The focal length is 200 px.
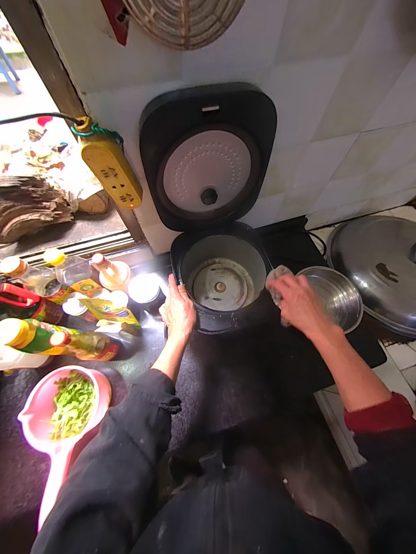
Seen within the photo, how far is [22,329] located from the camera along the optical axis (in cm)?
41.0

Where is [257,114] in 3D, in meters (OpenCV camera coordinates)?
(0.085, -0.281, 0.345)

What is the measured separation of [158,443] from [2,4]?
0.567 meters

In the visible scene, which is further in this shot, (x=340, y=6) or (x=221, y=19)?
(x=340, y=6)

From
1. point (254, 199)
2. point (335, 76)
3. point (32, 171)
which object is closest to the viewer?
point (335, 76)

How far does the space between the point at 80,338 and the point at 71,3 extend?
1.689 ft

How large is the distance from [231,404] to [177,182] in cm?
58.1

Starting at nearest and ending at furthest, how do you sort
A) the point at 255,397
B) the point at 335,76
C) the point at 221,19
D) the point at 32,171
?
the point at 221,19
the point at 335,76
the point at 255,397
the point at 32,171

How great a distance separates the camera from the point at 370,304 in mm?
690

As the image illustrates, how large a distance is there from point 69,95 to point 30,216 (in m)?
0.427

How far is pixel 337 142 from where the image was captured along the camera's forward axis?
1.650 feet

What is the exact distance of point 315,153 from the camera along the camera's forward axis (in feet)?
1.689

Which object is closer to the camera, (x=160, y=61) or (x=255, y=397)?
(x=160, y=61)

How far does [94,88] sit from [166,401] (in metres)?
0.474

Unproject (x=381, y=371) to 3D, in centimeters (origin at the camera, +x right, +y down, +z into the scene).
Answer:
(59.8, 32.6, 68.7)

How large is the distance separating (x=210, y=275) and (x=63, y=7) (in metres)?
0.545

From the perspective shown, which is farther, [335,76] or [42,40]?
[335,76]

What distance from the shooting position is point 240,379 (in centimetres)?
57.1

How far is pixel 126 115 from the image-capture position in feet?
1.038

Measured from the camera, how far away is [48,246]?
62.1 centimetres

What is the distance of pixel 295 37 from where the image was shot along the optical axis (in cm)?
30.1

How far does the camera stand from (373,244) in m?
0.754

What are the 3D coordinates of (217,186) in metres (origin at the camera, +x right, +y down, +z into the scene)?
(0.023, -0.210, 0.464)
